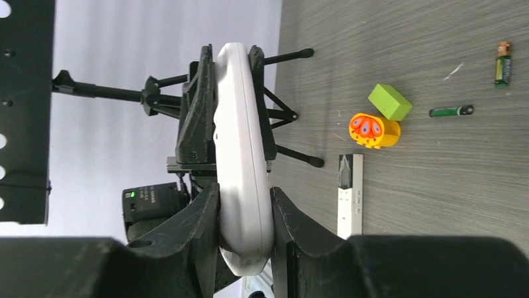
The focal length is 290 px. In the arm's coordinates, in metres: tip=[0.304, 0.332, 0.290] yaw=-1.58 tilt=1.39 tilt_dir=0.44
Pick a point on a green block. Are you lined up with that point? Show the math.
Green block: pixel (394, 106)
Spot straight below the gripper: (526, 203)
Offset right in the picture ~ -0.100 m
Offset up in the picture ~ 0.125 m
Picture right, in the arm's axes = (cos(yaw), sin(yaw)) = (cos(-1.58), sin(-1.58)) = (-0.009, -1.000)
Picture up, in the arm's axes = (-sin(yaw), cos(yaw)) = (1.000, -0.009)
Move = offset right * picture right + offset up * picture up = -0.100 * (-0.009, -1.000) + 0.125 * (1.000, -0.009) = (0.126, 0.099) m
Target = tip + move = (0.304, 0.332) + (0.126, 0.099) = (0.430, 0.431) m
Distance to move = sqrt(0.126**2 + 0.099**2) = 0.160 m
Lined up (within 0.02 m)? 0.160 >= 0.02, so no
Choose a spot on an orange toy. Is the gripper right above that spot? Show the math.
Orange toy: pixel (374, 131)
Spot straight below the gripper: (526, 203)
Offset right in the picture ~ -0.129 m
Offset up in the picture ~ 0.099 m
Picture right, in the arm's axes = (cos(yaw), sin(yaw)) = (cos(-1.58), sin(-1.58)) = (-0.009, -1.000)
Picture up, in the arm's axes = (-sin(yaw), cos(yaw)) = (1.000, -0.009)
Move = offset right * picture right + offset up * picture up = -0.129 * (-0.009, -1.000) + 0.099 * (1.000, -0.009) = (0.100, 0.128) m
Target = tip + move = (0.304, 0.332) + (0.100, 0.128) = (0.404, 0.460) m
Distance to move = sqrt(0.100**2 + 0.128**2) = 0.162 m
Lined up (within 0.02 m)? 0.162 >= 0.02, so no
